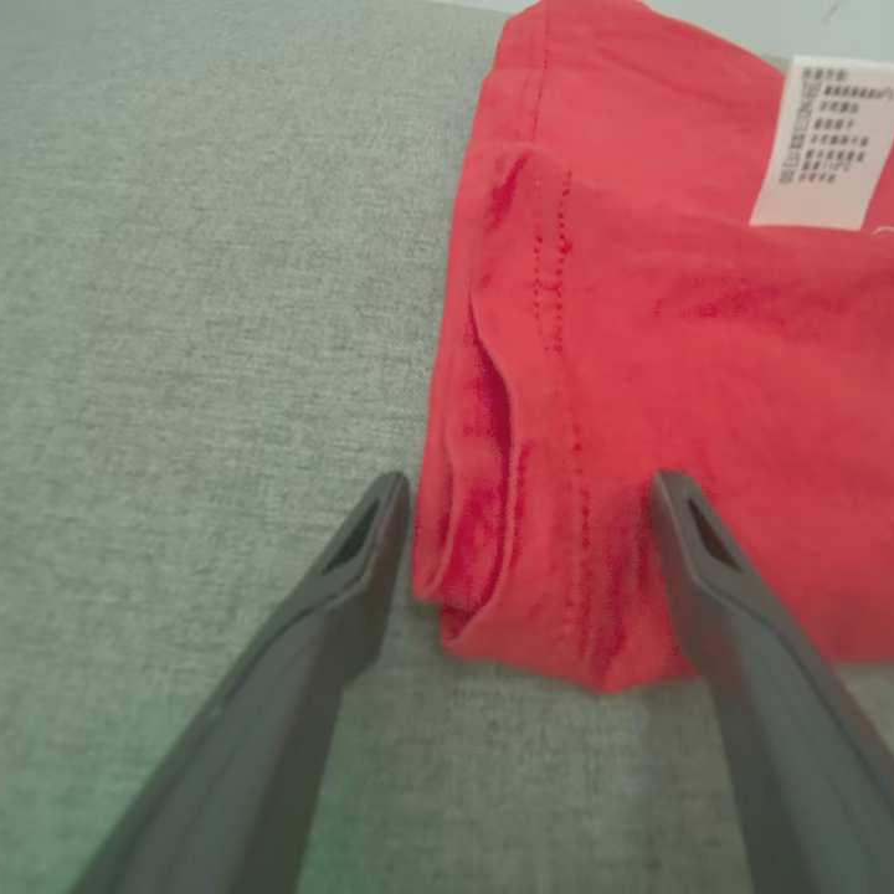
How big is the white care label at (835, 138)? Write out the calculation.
Actual size ≈ 3.5 cm
Edges: (814, 226), (855, 60)
Size in pixels = √((855 - 814)² + (226 - 60)²) = 171 px
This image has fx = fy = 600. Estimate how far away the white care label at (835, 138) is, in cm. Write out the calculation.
Distance = focal length · actual size / size in pixels = 600 · 3.5 / 171 = 12.3 cm
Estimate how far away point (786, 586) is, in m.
0.098
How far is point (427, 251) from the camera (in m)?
0.138
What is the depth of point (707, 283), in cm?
13.0
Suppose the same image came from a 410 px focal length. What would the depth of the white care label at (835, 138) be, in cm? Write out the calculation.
Distance = focal length · actual size / size in pixels = 410 · 3.5 / 171 = 8.4 cm
